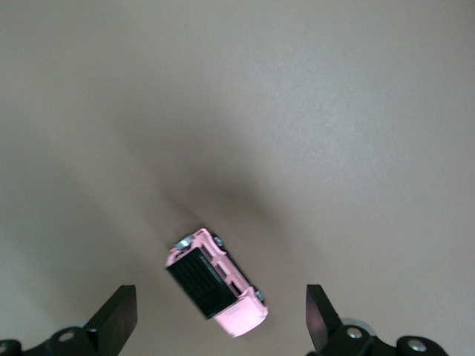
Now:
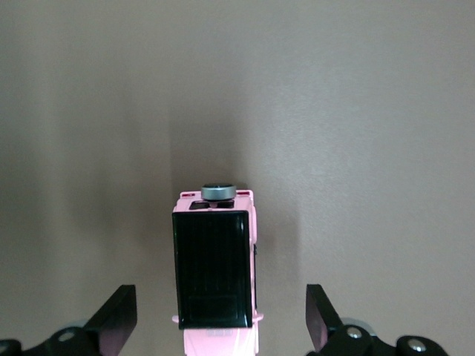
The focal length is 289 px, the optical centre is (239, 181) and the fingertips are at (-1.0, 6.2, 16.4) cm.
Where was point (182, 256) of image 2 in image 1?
[182, 285]
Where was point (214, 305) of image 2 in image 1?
[215, 298]
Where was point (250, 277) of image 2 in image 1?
[224, 275]
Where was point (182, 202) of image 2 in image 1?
[170, 257]
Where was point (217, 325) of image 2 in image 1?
[224, 307]
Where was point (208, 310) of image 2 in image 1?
[214, 302]
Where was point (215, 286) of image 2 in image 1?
[209, 289]
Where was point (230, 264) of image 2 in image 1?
[208, 276]
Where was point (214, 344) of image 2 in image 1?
[235, 317]
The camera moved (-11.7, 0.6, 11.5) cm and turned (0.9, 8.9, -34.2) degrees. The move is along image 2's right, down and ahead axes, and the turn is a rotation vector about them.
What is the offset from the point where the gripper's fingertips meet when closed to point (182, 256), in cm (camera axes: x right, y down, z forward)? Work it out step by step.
Same point in image 1: (182, 285)
Lens distortion: small
Without the rotation = (182, 285) rotated by (-0.9, -8.9, 34.2) degrees = (81, 229)
Disparity in x = 81 - 182 = -101 px
Pixels from centre = 81 - 239 = -158 px
Depth = (focal length × move right - pixels from centre × move ahead) / disparity = (289 × (-11.7) - (-158) × 11.5) / (-101) = (-3381.3 - (-1817)) / (-101) = -1564.3 / (-101) = 15.5 cm
Right of the camera = (x - centre x) × depth / focal length = (182 - 239) × 15.5 / 289 = -3.1 cm
Down from the camera = (y - centre y) × depth / focal length = (256 - 181) × 15.5 / 289 = 4.0 cm
From the fingertips = (right, down, depth) - fingertips = (-3.1, 4.0, 15.5) - (-1.0, 6.2, 16.4) = (-2.1, -2.2, -0.9) cm
Is that point where the fingertips would close? no
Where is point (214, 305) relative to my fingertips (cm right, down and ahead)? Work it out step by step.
Same point in image 1: (215, 298)
Lens distortion: small
Without the rotation = (215, 298) rotated by (-0.9, -8.9, 34.2) degrees = (104, 259)
Disparity in x = 104 - 214 = -110 px
Pixels from centre = 104 - 239 = -135 px
Depth = (focal length × move right - pixels from centre × move ahead) / disparity = (289 × (-11.7) - (-135) × 11.5) / (-110) = (-3381.3 - (-1552.5)) / (-110) = -1828.8 / (-110) = 16.6 cm
Right of the camera = (x - centre x) × depth / focal length = (214 - 239) × 16.6 / 289 = -1.4 cm
Down from the camera = (y - centre y) × depth / focal length = (305 - 181) × 16.6 / 289 = 7.1 cm
From the fingertips = (right, down, depth) - fingertips = (-1.4, 7.1, 16.6) - (-1.0, 6.2, 16.4) = (-0.4, 0.9, 0.2) cm
Is that point where the fingertips would close? maybe
